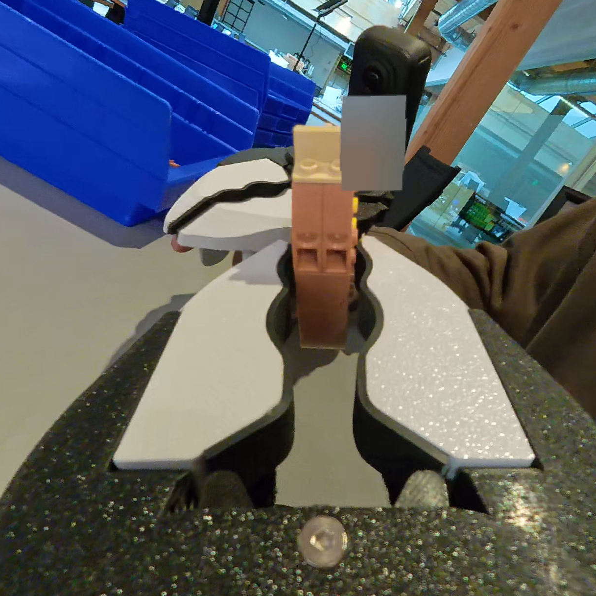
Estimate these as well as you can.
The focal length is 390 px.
the point at column 591, row 373 vs the point at column 218, row 315, which is further away
Answer in a sentence. Of the point at column 591, row 373 and the point at column 218, row 315, the one sitting further away is the point at column 591, row 373.
Report the depth value at the point at column 211, row 93. A rough figure will do. Answer in a sentence. Judging by eye, the point at column 211, row 93 is 17 inches from the camera.
What's the distance between the point at column 168, row 321 and the point at column 211, row 93? A rough figure will do. Answer in a sentence. Going straight from the point at column 168, row 321 to the point at column 211, row 93 covers 17 inches.
Determine whether the point at column 168, row 321 is positioned farther from the camera than the point at column 188, row 167. (yes/no) no
From the camera, how far is the point at column 177, row 394? A rough figure will do. Answer in a sentence. The picture puts the point at column 177, row 394 at a depth of 3 inches.
So how far away from us is the point at column 326, row 130 in this picture? A rough figure will do. Answer in a sentence. The point at column 326, row 130 lies at roughly 4 inches from the camera.
How far does the point at column 591, row 373 sit from the point at column 218, row 315? A rough figure will do. Answer in a sentence. The distance separating the point at column 218, row 315 and the point at column 591, row 373 is roughly 12 inches.
What's the 3D distance the point at column 188, row 167 to the point at column 177, row 394? A rough figure will do. Answer in a sentence. Taking depth into account, the point at column 188, row 167 and the point at column 177, row 394 are 12 inches apart.
